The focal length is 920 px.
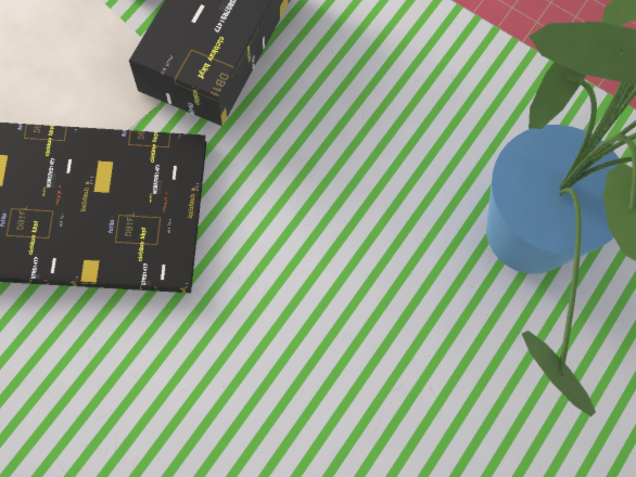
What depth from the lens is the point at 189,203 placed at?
0.85 meters

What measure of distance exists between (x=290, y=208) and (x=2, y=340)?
0.29m

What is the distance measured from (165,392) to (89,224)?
170 millimetres

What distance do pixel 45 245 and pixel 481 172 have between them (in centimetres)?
41.6

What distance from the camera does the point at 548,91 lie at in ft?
1.96

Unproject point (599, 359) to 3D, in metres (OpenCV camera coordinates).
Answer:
(0.255, 0.110, 0.830)

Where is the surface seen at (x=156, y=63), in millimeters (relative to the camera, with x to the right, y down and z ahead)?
(-149, -162, 851)

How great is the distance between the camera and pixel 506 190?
768 mm

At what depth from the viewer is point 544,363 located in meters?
0.59

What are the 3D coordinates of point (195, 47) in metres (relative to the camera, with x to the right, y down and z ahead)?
(-0.114, -0.179, 0.859)

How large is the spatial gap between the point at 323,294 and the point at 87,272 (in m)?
0.21

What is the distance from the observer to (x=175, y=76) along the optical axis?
0.85 metres

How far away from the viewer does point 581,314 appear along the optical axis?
844 millimetres

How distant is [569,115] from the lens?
916 mm

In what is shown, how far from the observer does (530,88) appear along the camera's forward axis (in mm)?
925

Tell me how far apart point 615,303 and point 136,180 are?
0.46 meters

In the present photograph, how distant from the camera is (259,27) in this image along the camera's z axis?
0.88 meters

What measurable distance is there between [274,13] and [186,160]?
174 mm
